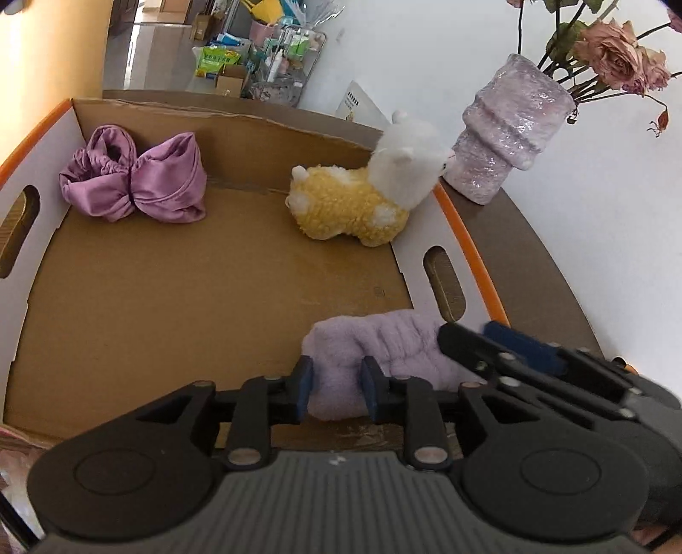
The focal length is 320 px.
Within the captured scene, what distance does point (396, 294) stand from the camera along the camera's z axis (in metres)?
0.266

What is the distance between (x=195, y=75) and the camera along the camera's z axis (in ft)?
6.295

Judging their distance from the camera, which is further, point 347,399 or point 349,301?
point 349,301

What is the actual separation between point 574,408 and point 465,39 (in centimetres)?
98.4

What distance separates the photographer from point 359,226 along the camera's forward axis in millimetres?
250

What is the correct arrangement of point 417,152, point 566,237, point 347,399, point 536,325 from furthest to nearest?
point 566,237 → point 536,325 → point 417,152 → point 347,399

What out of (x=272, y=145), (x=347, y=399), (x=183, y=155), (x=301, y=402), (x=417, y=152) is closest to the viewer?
(x=301, y=402)

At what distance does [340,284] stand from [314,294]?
26 mm

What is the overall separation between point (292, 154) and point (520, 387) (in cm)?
23.2

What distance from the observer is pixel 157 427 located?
0.061 m

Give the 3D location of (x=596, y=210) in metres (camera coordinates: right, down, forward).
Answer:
(0.471, -0.135, 0.433)

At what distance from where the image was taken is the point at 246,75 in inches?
63.27

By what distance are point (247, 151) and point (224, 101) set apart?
175 mm

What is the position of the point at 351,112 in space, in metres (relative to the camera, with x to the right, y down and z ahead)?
(0.049, -0.709, 1.181)

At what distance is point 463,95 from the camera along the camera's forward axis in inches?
27.72

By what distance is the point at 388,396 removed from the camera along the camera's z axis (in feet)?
0.318

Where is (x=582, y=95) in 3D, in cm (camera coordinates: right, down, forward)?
(34.6, -26.8, 29.1)

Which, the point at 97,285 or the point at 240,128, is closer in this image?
the point at 97,285

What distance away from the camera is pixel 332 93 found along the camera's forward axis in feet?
4.428

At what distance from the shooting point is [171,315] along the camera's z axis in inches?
6.83

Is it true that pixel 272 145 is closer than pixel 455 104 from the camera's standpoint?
Yes

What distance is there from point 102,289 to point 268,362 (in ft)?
0.384

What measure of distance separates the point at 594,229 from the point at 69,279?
27.94 inches
